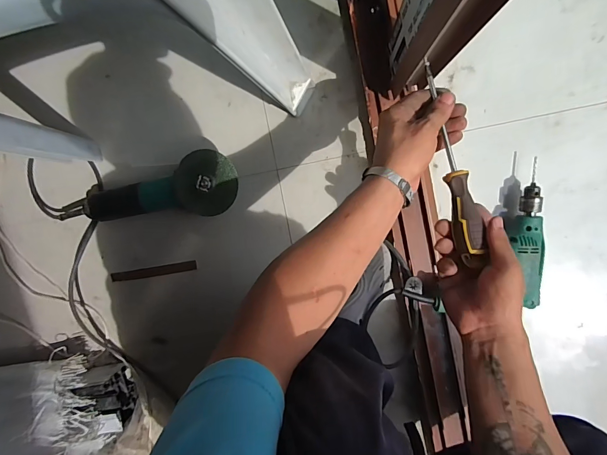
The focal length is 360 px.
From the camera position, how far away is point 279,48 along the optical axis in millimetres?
395

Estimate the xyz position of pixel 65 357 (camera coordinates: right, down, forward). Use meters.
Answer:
(-0.451, 0.246, 0.676)

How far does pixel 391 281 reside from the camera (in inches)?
24.23

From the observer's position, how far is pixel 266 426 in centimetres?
22.4

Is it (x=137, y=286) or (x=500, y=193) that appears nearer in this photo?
(x=500, y=193)

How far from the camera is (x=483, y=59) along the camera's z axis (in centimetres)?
54.8

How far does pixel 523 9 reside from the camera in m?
0.535

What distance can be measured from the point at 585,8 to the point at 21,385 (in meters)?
1.153

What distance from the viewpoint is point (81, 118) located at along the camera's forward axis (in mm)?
638

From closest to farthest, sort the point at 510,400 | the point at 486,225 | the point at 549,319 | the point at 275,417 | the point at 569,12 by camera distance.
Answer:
the point at 275,417 < the point at 510,400 < the point at 486,225 < the point at 569,12 < the point at 549,319

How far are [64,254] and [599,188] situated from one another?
0.939 m

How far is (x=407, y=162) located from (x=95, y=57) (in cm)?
58.4

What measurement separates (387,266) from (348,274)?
0.260 meters

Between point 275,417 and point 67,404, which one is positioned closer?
point 275,417

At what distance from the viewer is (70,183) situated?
677 millimetres

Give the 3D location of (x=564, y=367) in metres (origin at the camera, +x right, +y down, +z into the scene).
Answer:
(0.437, 0.235, 0.596)

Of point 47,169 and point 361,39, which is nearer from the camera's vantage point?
point 361,39

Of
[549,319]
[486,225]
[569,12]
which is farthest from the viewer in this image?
[549,319]

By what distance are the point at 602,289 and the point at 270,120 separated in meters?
0.611

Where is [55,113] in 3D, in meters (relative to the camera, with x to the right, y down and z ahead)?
(-0.458, -0.211, 0.657)

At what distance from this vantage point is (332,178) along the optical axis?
598mm

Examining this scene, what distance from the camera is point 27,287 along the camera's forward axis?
2.299ft

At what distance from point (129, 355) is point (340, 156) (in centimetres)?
54.9
